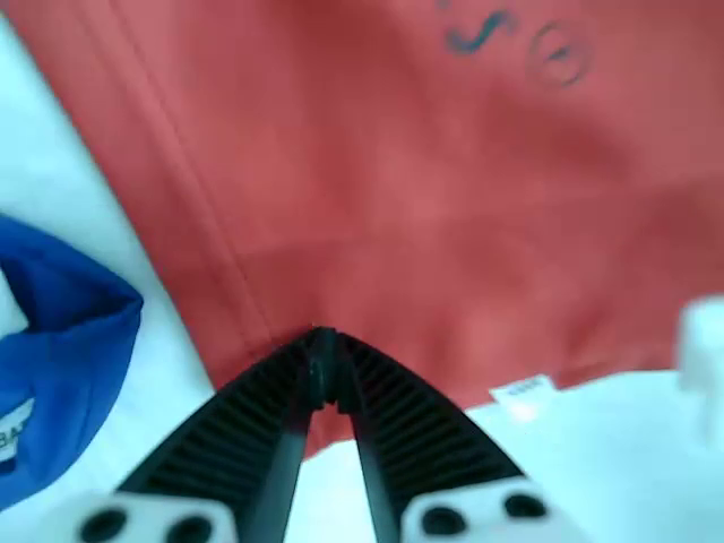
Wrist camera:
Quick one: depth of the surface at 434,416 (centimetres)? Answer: 9.8
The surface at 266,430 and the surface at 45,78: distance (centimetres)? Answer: 8.7
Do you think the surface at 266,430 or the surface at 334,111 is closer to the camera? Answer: surface at 266,430
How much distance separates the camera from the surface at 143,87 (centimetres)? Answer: 11.0
